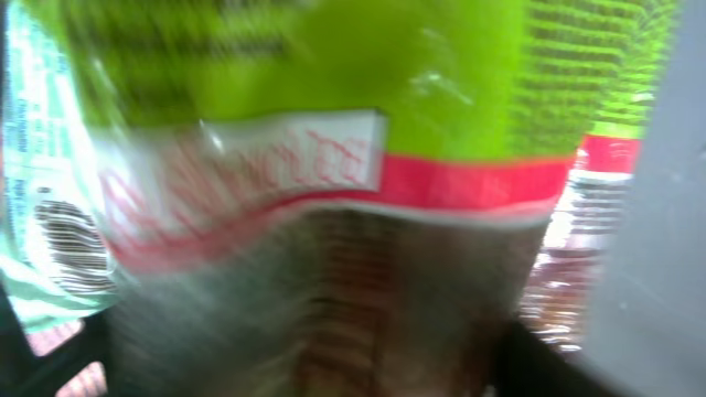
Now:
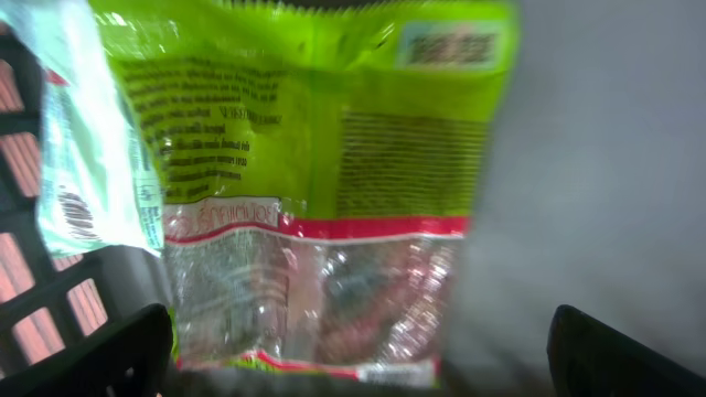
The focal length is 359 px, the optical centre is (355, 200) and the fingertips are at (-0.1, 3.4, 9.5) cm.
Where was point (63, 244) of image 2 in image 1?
[47, 304]
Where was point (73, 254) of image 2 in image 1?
[64, 321]
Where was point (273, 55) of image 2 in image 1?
out of view
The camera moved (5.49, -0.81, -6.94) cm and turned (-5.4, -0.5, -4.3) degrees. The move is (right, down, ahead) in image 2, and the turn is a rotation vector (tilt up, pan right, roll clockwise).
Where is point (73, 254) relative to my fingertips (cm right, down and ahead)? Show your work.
In image 1: (64, 321)
Lens distortion: small
With the camera's turn undone = (64, 321) rotated by (5.4, 0.5, 4.3) degrees = (69, 263)
Shift in y = 263 - 254 = 9 px, too small to triangulate
Depth ≈ 16.4 cm
Right of the camera ≈ -13.1 cm
Down from the camera ≈ 2.5 cm
From the fingertips = (right, down, depth) - fingertips = (-13.1, 2.5, 16.4) - (-0.1, 3.4, 9.5) = (-13.0, -0.9, 6.9) cm
Between the fingers? no
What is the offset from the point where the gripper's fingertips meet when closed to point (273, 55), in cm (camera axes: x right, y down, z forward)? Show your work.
In image 1: out of view, so can't triangulate
Depth ≈ 14.2 cm
Right of the camera = (x - centre x) · depth / focal length = (273 - 355) · 14.2 / 359 = -3.2 cm
Down from the camera = (y - centre y) · depth / focal length = (55 - 200) · 14.2 / 359 = -5.7 cm
From the fingertips = (right, down, depth) - fingertips = (-3.2, -5.7, 14.2) - (-0.1, 3.4, 9.5) = (-3.1, -9.1, 4.7) cm
Between the fingers? no
